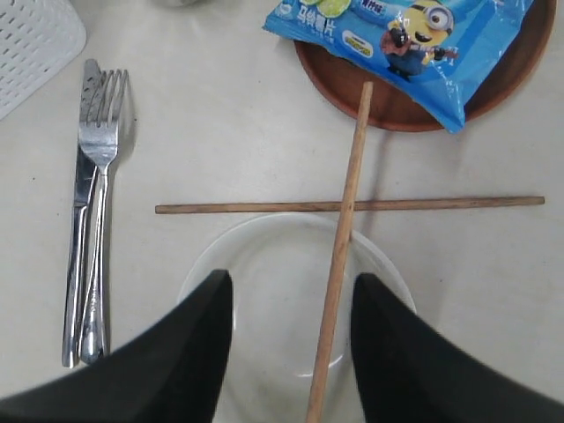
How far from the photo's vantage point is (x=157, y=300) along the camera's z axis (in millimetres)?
293

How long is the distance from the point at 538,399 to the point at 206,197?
24.3 cm

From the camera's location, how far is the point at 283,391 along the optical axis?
0.864 ft

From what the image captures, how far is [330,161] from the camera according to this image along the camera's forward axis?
27.5 centimetres

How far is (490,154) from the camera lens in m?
0.260

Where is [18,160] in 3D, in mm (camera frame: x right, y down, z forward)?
(-186, -24, 310)

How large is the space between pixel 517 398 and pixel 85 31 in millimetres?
322

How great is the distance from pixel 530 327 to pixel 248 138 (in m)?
0.204

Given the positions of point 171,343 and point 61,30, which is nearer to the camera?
point 171,343

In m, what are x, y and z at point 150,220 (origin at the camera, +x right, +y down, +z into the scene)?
(-0.088, 0.018, 0.294)

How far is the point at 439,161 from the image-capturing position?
26.5 centimetres

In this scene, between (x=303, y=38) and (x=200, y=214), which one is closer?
(x=303, y=38)

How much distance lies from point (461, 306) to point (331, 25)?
0.178m

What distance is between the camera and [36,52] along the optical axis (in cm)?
27.5

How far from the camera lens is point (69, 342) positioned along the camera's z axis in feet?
0.982

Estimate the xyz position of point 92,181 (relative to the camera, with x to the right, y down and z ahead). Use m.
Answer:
(-0.129, -0.009, 0.299)

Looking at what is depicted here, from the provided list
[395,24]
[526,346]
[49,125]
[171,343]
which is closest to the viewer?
[171,343]

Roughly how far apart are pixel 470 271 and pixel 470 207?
3.8 centimetres

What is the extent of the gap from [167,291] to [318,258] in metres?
0.104

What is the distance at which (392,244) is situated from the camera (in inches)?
10.58

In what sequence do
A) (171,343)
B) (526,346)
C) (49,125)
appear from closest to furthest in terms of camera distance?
(171,343) < (526,346) < (49,125)

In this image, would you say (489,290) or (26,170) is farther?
(26,170)

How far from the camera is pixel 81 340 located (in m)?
0.299
